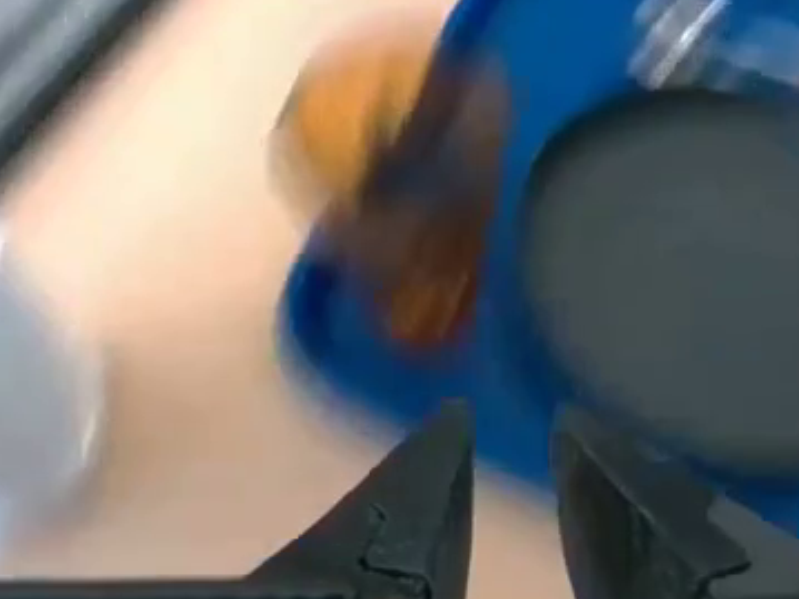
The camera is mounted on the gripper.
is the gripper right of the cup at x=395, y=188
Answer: yes
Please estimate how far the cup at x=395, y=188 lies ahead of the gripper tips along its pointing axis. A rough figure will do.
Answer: 23 centimeters
